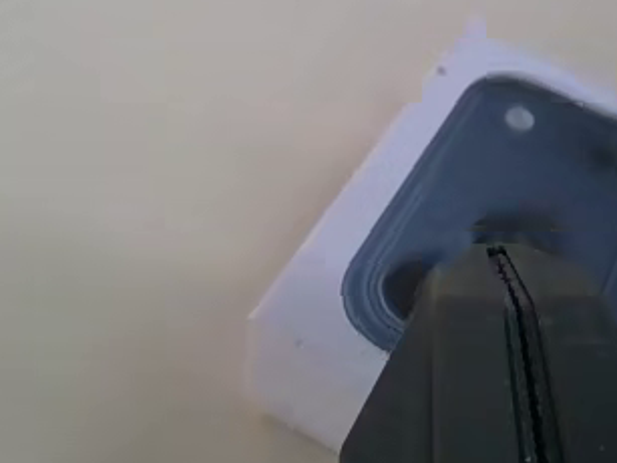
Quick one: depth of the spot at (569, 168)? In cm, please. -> 14.6 centimeters.
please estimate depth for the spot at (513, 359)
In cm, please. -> 6.7 centimeters.
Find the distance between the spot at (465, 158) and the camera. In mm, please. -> 153 millimeters.
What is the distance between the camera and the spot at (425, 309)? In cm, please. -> 7.5 centimeters.
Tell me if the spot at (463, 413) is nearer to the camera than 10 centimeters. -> Yes.
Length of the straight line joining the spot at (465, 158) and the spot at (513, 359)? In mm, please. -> 90 millimeters.
